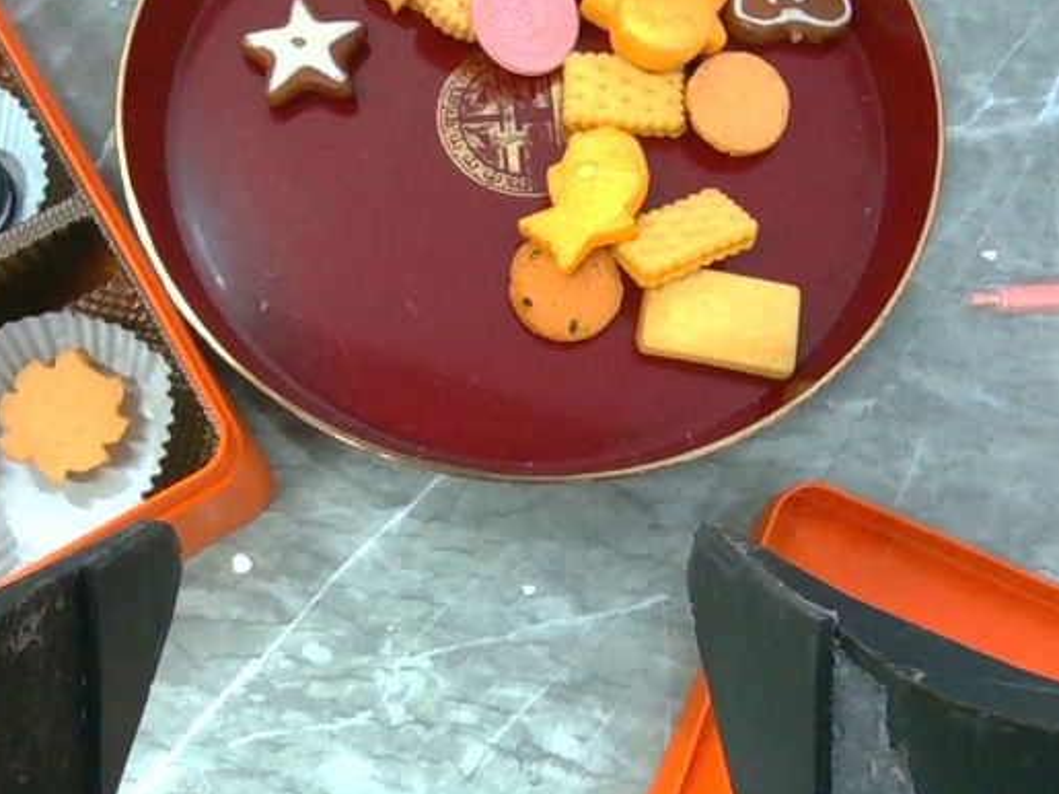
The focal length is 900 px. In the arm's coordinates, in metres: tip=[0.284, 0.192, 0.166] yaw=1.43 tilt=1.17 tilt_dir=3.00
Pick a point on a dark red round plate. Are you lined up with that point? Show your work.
Dark red round plate: pixel (332, 210)
Going straight down, the gripper lands at: (457, 628)
Gap right in the image ~ -0.047 m
Gap up in the image ~ 0.153 m
Image right, in the arm's axes = (cos(yaw), sin(yaw)) = (cos(1.43), sin(1.43)) = (0.140, 0.990)
Image up, in the arm's axes = (-sin(yaw), cos(yaw)) = (-0.990, 0.140)
Move = gap right * image right + gap up * image up = -0.047 * (0.140, 0.990) + 0.153 * (-0.990, 0.140) = (-0.158, -0.025) m
Target = tip + move = (0.284, 0.192) + (-0.158, -0.025) = (0.126, 0.167) m
Length of the move = sqrt((-0.158)**2 + (-0.025)**2) = 0.160 m
Lined up (within 0.02 m)? 0.160 >= 0.02, so no
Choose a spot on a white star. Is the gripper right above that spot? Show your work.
White star: pixel (301, 42)
Going straight down, the gripper lands at: (457, 628)
Gap right in the image ~ -0.059 m
Gap up in the image ~ 0.218 m
Image right, in the arm's axes = (cos(yaw), sin(yaw)) = (cos(1.43), sin(1.43)) = (0.140, 0.990)
Image up, in the arm's axes = (-sin(yaw), cos(yaw)) = (-0.990, 0.140)
Move = gap right * image right + gap up * image up = -0.059 * (0.140, 0.990) + 0.218 * (-0.990, 0.140) = (-0.224, -0.028) m
Target = tip + move = (0.284, 0.192) + (-0.224, -0.028) = (0.060, 0.164) m
Length of the move = sqrt((-0.224)**2 + (-0.028)**2) = 0.226 m
Lined up (within 0.02 m)? 0.226 >= 0.02, so no
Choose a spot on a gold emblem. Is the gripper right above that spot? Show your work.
Gold emblem: pixel (502, 140)
Going straight down, the gripper lands at: (457, 628)
Gap right in the image ~ 0.017 m
Gap up in the image ~ 0.183 m
Image right, in the arm's axes = (cos(yaw), sin(yaw)) = (cos(1.43), sin(1.43)) = (0.140, 0.990)
Image up, in the arm's axes = (-sin(yaw), cos(yaw)) = (-0.990, 0.140)
Move = gap right * image right + gap up * image up = 0.017 * (0.140, 0.990) + 0.183 * (-0.990, 0.140) = (-0.179, 0.042) m
Target = tip + move = (0.284, 0.192) + (-0.179, 0.042) = (0.105, 0.234) m
Length of the move = sqrt((-0.179)**2 + 0.042**2) = 0.184 m
Lined up (within 0.02 m)? 0.184 >= 0.02, so no
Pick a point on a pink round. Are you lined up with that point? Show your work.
Pink round: pixel (525, 7)
Going straight down, the gripper lands at: (457, 628)
Gap right in the image ~ 0.027 m
Gap up in the image ~ 0.231 m
Image right, in the arm's axes = (cos(yaw), sin(yaw)) = (cos(1.43), sin(1.43)) = (0.140, 0.990)
Image up, in the arm's axes = (-sin(yaw), cos(yaw)) = (-0.990, 0.140)
Move = gap right * image right + gap up * image up = 0.027 * (0.140, 0.990) + 0.231 * (-0.990, 0.140) = (-0.225, 0.059) m
Target = tip + move = (0.284, 0.192) + (-0.225, 0.059) = (0.059, 0.251) m
Length of the move = sqrt((-0.225)**2 + 0.059**2) = 0.233 m
Lined up (within 0.02 m)? 0.233 >= 0.02, so no
